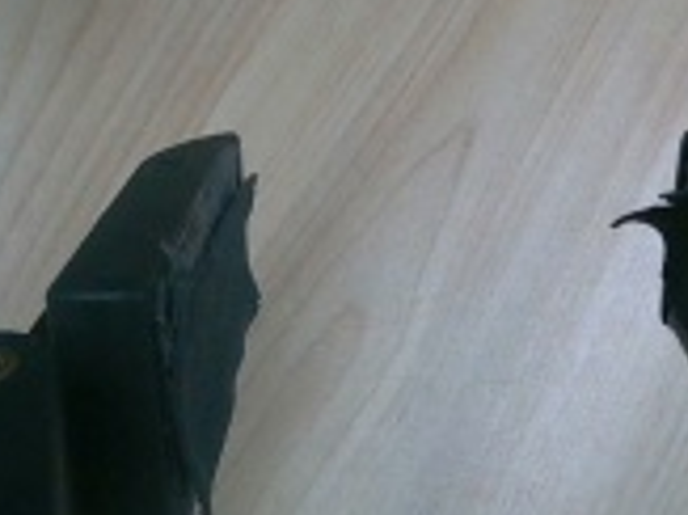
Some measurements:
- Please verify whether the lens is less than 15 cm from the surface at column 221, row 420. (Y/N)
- Y.
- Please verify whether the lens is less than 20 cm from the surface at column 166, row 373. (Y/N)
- Y.
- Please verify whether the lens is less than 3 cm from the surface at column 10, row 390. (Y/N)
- N.
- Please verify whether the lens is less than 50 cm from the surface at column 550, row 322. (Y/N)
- Y.
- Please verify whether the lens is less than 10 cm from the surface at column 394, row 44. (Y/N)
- N.
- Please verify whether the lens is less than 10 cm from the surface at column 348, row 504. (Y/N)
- N.
